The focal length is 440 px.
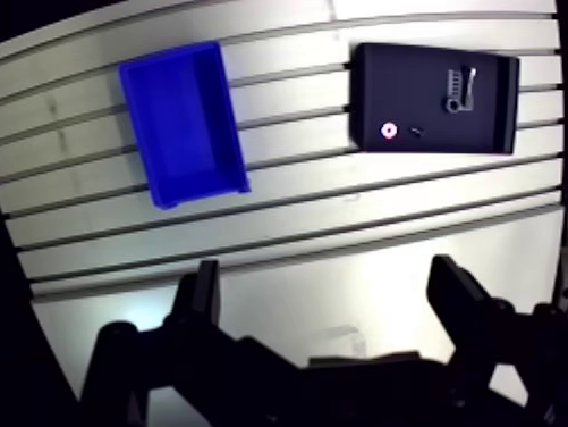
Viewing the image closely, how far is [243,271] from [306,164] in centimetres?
15.7

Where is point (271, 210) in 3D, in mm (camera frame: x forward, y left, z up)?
(532, 15, 3)

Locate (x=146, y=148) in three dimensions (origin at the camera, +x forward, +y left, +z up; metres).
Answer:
(0.423, 0.138, 0.067)

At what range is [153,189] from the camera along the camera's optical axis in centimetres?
43.6

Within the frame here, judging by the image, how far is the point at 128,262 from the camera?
0.537 m

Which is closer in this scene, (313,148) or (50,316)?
(313,148)

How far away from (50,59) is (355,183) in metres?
0.401

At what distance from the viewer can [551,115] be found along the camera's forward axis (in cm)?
52.1

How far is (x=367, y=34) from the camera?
1.540 feet

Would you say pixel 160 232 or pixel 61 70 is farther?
pixel 160 232

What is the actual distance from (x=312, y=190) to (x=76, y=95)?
30.7 centimetres

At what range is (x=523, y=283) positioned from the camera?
0.602 meters

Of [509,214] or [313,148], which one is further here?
[509,214]

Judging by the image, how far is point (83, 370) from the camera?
57.9 cm

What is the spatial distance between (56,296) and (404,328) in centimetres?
49.9

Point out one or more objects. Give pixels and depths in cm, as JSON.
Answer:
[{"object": "silver bolt", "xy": [457, 90], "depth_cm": 49.2}, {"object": "white washer", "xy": [387, 132], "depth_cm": 50.5}, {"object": "blue bin", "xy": [185, 123], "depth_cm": 48.3}, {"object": "black tray", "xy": [497, 107], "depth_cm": 50.4}]

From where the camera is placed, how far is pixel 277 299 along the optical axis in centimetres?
56.4

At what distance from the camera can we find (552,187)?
0.566 metres
